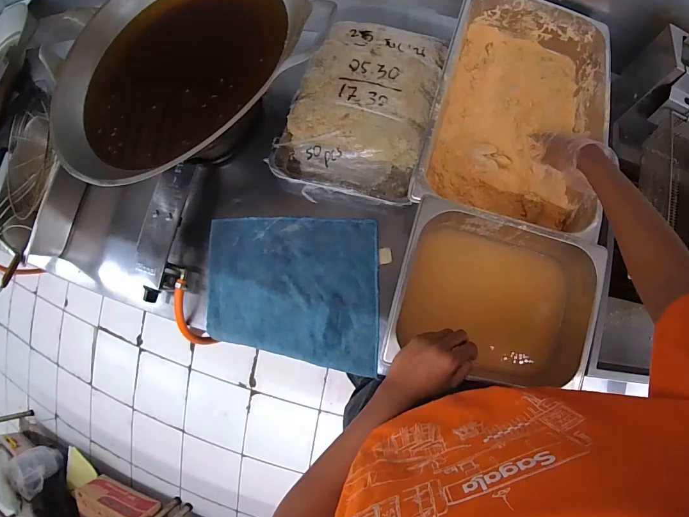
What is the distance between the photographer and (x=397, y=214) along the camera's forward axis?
30.17 inches

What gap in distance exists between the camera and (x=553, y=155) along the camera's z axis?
560mm

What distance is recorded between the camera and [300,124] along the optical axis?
709mm

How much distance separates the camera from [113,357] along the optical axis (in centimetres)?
168.6

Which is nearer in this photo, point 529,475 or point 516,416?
point 529,475

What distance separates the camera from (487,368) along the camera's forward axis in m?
0.654

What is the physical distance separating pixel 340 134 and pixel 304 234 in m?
0.200

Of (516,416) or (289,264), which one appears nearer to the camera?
(516,416)

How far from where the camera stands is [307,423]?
152.8cm

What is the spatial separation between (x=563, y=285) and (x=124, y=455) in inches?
81.18

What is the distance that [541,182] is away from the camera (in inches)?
27.27

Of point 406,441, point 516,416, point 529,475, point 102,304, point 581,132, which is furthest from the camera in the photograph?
point 102,304

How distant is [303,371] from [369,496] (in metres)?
1.288

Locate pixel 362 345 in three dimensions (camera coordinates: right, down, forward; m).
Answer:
(0.030, 0.158, 0.704)

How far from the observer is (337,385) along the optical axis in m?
1.558

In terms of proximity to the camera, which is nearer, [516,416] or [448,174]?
[516,416]

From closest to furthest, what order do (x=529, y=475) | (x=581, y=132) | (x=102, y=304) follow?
(x=529, y=475)
(x=581, y=132)
(x=102, y=304)

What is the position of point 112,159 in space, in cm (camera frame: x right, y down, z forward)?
(-42.1, -17.0, 59.3)

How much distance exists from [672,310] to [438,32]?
840 millimetres

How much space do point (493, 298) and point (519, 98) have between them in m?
0.448

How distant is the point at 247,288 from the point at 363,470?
461 mm

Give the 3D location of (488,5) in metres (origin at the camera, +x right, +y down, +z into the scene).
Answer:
(0.281, -0.563, 0.691)

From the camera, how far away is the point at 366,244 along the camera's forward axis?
733 mm
